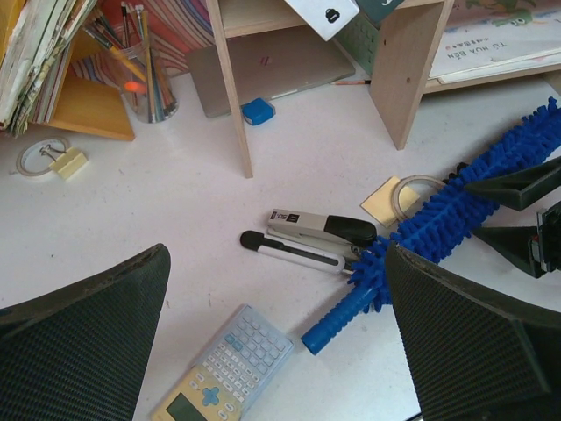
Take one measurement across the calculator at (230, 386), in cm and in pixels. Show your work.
Real size ≈ 8.2 cm
Edges: (196, 358), (252, 403)
Size in pixels = sqrt((252 - 196)^2 + (403 - 358)^2) = 72 px
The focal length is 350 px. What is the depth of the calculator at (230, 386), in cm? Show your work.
Depth = focal length * real size / size in pixels = 350 * 8.2 / 72 = 39.9 cm
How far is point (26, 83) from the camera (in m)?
0.42
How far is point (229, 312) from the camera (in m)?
0.44
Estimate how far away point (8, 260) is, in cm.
50.6
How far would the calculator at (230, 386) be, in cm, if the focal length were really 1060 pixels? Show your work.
Depth = focal length * real size / size in pixels = 1060 * 8.2 / 72 = 120.7 cm
